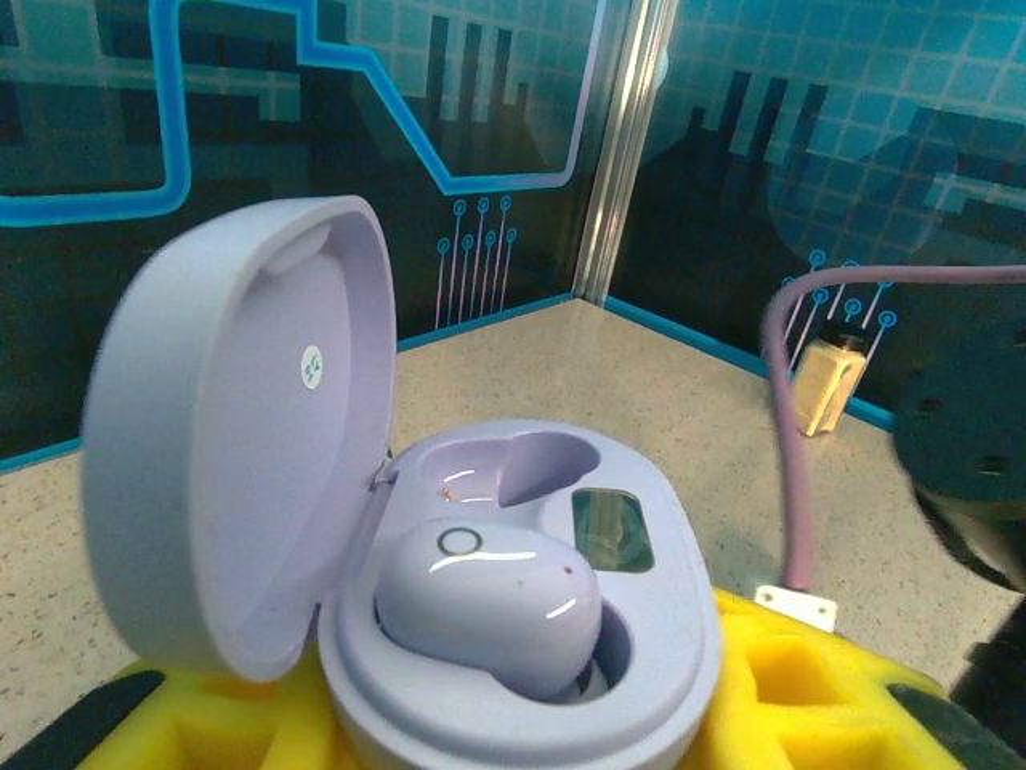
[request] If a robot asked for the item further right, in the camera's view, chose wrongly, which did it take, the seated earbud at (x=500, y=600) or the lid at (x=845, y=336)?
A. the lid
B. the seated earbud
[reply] B
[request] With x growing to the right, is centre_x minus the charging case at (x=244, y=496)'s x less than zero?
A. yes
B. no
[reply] B
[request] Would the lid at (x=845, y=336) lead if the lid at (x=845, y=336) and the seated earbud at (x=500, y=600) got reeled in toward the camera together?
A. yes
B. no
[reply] B
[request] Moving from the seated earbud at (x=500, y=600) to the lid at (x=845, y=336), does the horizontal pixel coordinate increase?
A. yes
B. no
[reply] A
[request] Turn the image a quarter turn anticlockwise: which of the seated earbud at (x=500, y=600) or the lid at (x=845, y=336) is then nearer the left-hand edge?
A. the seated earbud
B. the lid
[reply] B
